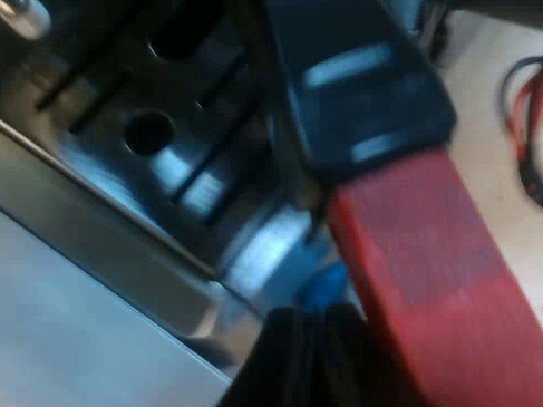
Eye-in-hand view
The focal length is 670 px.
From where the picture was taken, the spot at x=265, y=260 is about twenty-three centimetres away.
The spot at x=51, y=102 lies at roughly twenty-five centimetres from the camera.
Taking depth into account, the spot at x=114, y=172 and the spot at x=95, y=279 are four centimetres apart.
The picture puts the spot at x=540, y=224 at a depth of thirty centimetres.
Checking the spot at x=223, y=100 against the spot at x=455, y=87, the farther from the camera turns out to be the spot at x=455, y=87.
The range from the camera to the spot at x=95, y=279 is twenty-four centimetres.
